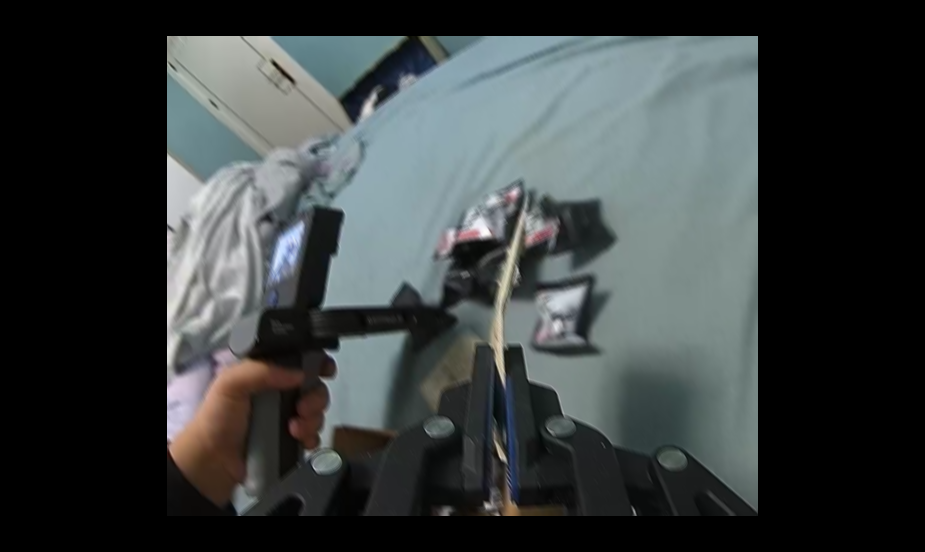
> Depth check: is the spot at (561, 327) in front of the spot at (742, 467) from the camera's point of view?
Nope.
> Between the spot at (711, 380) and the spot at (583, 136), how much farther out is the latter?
The gap is 198mm.
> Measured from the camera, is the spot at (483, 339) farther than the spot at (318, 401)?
Yep.
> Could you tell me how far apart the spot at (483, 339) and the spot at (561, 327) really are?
Straight line: 81mm.
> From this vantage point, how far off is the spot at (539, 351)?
About 298mm.
